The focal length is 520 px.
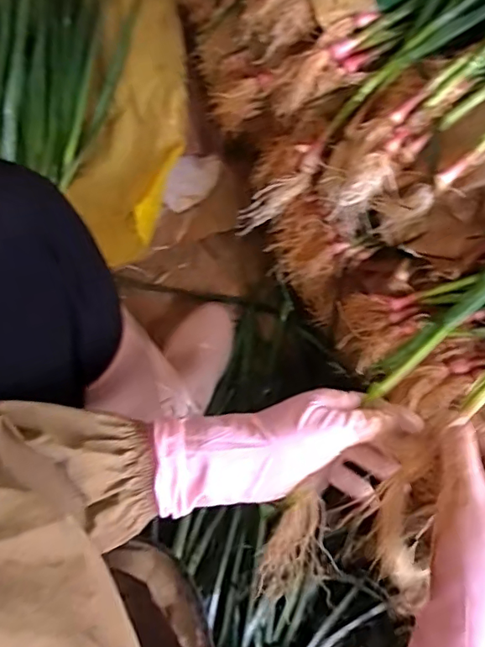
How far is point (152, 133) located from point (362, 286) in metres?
0.399

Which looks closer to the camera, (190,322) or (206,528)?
(206,528)

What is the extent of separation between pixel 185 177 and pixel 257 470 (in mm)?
528

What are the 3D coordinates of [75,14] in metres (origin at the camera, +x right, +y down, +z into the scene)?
(-0.267, -0.497, 0.801)

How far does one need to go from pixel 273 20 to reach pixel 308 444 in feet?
1.612

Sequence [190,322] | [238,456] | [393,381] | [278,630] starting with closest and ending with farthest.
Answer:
[238,456], [393,381], [278,630], [190,322]

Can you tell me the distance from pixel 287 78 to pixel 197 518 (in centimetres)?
53.4

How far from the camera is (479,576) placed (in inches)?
12.49

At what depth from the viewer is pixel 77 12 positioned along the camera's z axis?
801 mm

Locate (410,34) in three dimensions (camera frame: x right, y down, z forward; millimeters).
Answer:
(189, -325, 520)

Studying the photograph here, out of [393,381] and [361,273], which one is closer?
[393,381]

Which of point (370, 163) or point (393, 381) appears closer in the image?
point (393, 381)

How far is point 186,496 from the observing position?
0.373 meters

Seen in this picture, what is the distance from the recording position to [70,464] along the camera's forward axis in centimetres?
35.3

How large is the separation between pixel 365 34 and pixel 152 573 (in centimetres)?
59.2

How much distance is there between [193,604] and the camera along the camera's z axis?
0.510 meters

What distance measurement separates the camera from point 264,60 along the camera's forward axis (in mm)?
604

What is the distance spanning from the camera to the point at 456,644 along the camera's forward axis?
0.309 metres

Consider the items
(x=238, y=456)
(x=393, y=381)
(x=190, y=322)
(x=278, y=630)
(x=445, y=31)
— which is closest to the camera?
(x=238, y=456)

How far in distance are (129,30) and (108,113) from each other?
171 mm

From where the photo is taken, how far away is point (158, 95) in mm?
764

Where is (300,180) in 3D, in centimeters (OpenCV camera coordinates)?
(7.0, -17.2, 59.3)

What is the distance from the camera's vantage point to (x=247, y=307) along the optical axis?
0.775 metres
